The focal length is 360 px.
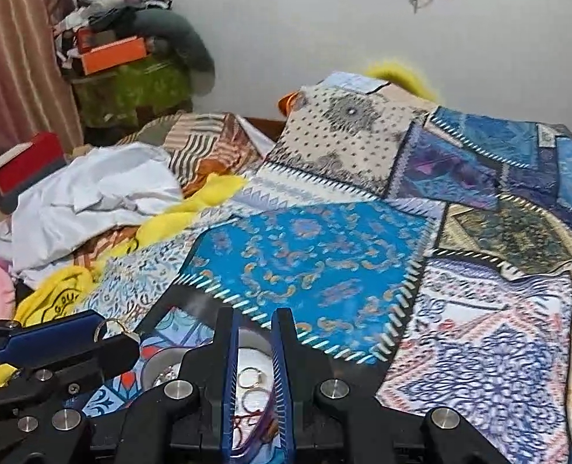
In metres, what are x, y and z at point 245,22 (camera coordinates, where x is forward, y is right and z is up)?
(1.425, -0.160, 0.948)

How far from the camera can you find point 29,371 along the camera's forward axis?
101 mm

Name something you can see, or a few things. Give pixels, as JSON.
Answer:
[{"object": "beaded bracelet", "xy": [245, 424]}]

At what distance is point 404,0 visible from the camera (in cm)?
111.7

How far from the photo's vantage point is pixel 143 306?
34.0 centimetres

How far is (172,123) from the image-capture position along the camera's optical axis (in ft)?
3.695

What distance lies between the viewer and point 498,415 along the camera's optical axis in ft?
0.594

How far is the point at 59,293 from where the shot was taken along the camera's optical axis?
21.11 inches

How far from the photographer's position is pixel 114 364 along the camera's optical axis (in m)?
0.132

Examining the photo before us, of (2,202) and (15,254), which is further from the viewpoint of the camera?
(2,202)

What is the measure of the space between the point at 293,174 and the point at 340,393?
557mm

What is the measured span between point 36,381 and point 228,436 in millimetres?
82

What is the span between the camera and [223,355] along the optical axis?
0.293 feet

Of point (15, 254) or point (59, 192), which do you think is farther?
point (59, 192)

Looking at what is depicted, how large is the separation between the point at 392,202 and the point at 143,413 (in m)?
0.461

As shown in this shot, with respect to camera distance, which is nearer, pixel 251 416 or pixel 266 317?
pixel 251 416

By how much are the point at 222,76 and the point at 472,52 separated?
1162mm

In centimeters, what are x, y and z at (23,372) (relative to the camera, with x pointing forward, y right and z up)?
(10.2, -9.8, -5.4)
